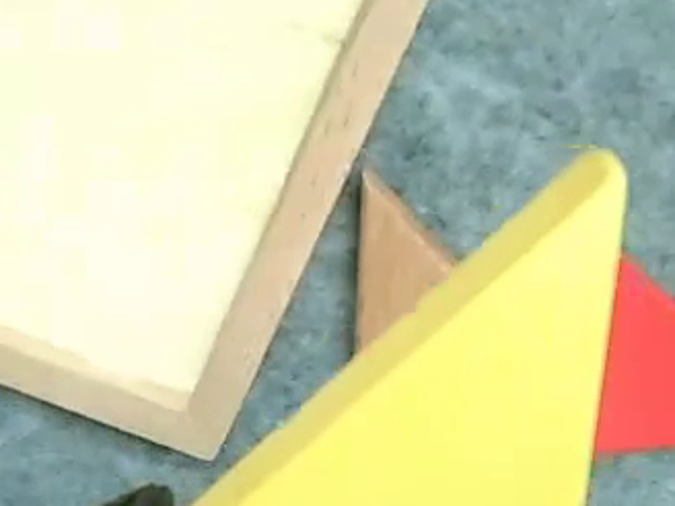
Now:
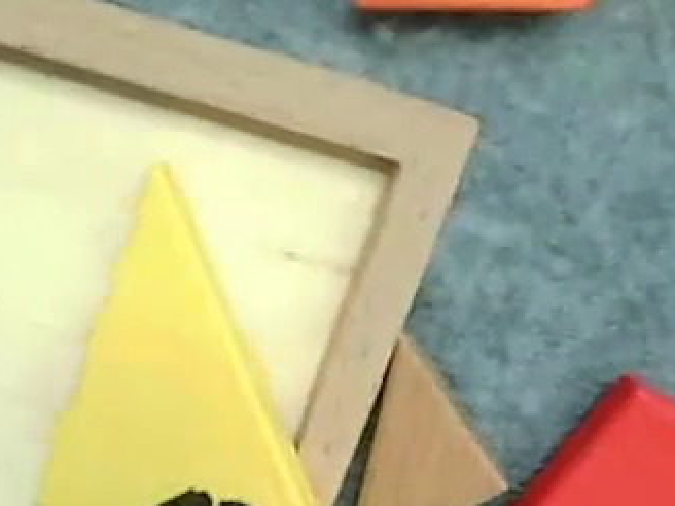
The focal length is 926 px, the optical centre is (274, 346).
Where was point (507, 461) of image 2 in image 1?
hidden
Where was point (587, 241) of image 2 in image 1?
[570, 106]
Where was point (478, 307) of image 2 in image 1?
[471, 159]
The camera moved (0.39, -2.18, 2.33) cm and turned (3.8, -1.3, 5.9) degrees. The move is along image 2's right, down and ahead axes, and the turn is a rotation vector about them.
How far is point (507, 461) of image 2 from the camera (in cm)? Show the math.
Match in image 1: hidden, so can't triangulate
Estimated depth ~ 17.1 cm
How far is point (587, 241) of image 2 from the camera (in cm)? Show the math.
Match in image 1: (570, 106)
Lens distortion: small
Without the rotation = (570, 106) rotated by (-3.8, 1.3, -5.9) degrees = (565, 139)
Parallax in y = 139 - 241 = -102 px
Pixels from centre = 139 - 346 = -207 px
Depth = (focal length * move down - pixels from centre * move ahead) / parallax = (926 * (-2.18) - (-207) * 2.33) / (-102) = (-2018.68 - (-482.31)) / (-102) = -1536.37 / (-102) = 15.1 cm
